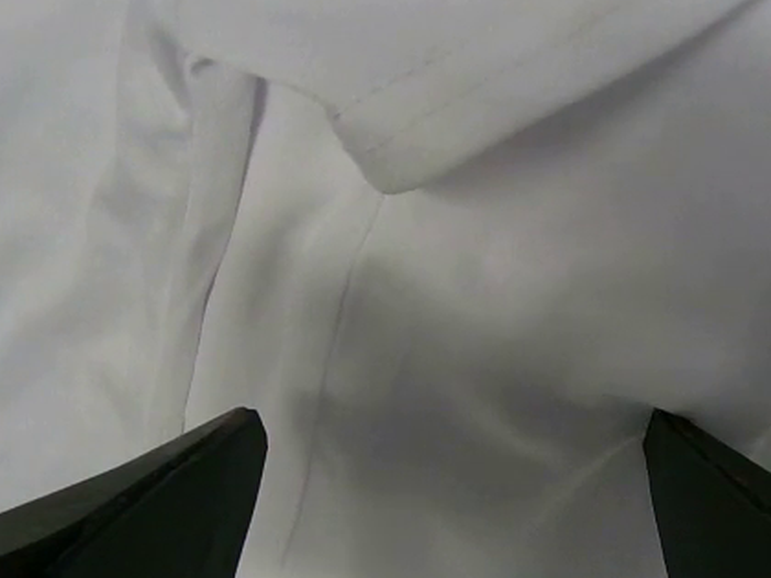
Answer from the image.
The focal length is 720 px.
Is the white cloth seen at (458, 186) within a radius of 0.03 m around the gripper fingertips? Nope
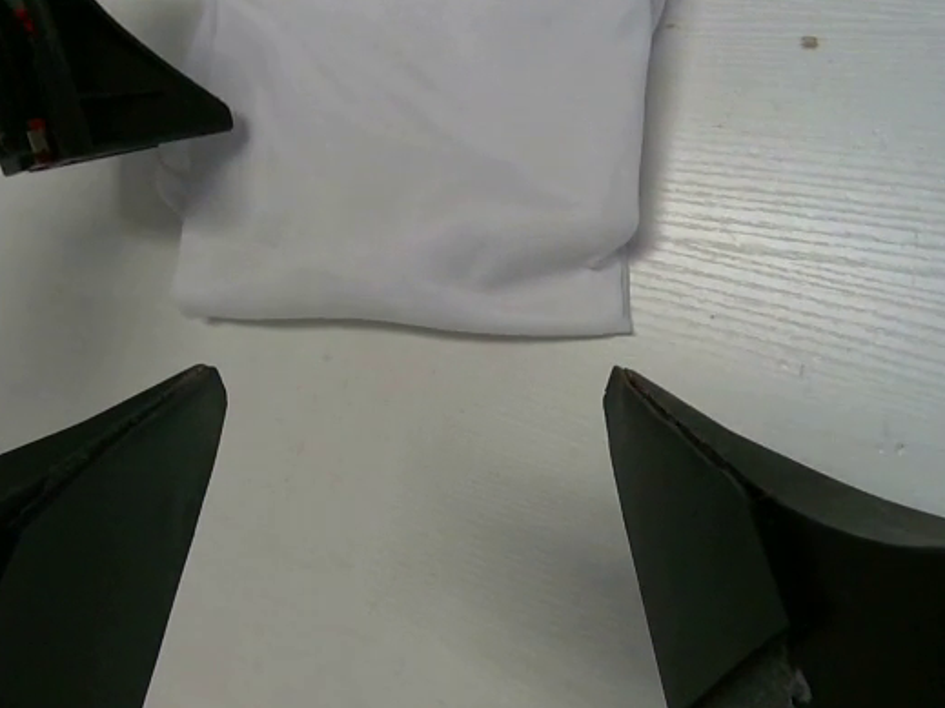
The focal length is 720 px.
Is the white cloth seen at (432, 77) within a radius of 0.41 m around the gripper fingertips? Yep
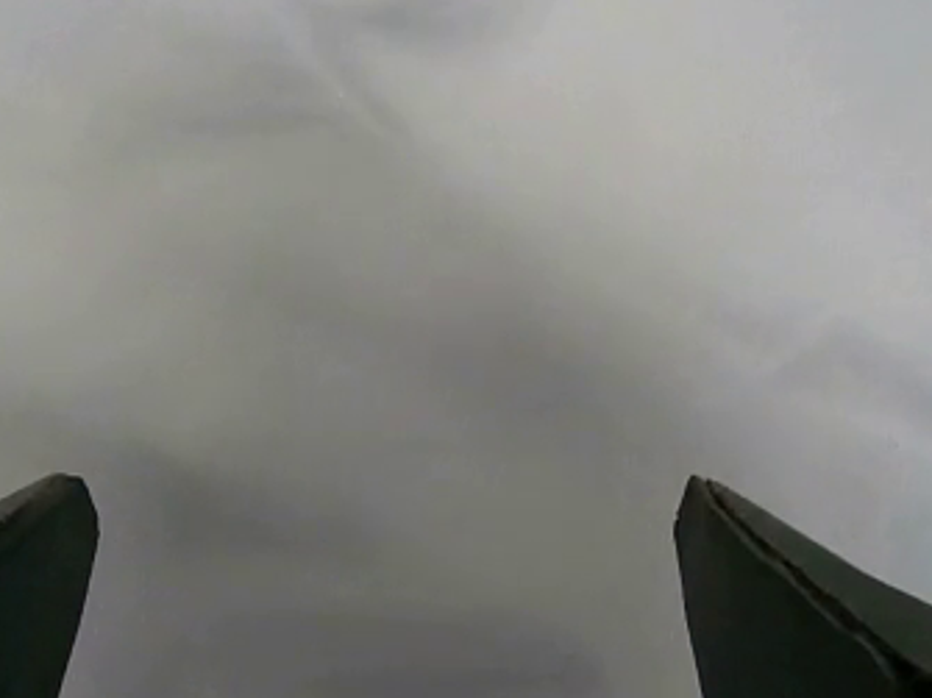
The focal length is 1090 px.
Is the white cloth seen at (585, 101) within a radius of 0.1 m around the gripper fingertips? Yep
